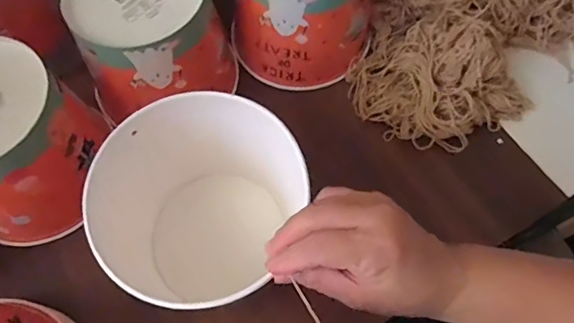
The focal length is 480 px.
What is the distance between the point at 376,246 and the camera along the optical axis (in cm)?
27.9

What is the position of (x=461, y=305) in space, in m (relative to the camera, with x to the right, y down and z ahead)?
(0.115, 0.095, 0.319)

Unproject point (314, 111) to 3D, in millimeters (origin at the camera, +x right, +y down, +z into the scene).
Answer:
(30, -56, 527)

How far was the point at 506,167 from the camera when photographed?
1.651 ft

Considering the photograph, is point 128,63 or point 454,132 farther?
point 454,132

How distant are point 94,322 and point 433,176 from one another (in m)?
0.358

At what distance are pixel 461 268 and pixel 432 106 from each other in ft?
0.702

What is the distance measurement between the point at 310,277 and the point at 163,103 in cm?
17.9

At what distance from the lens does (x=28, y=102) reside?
0.390 meters

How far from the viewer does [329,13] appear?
1.488 ft

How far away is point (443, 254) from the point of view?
0.322 m

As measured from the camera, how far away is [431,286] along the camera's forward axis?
29.8 cm

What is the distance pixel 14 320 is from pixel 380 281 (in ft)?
0.874

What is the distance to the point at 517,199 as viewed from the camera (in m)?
0.485

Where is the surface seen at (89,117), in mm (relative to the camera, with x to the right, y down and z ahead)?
(-199, -44, 471)

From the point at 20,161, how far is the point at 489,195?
0.435 m

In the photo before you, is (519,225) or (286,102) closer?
(519,225)

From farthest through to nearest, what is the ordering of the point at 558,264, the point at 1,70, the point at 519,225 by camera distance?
the point at 519,225 > the point at 1,70 > the point at 558,264

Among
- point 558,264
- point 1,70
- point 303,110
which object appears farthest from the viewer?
point 303,110

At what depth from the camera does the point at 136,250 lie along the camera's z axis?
0.445m

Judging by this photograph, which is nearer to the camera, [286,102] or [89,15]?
[89,15]

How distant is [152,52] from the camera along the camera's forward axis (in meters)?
0.409

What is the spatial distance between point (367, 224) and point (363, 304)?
55 mm
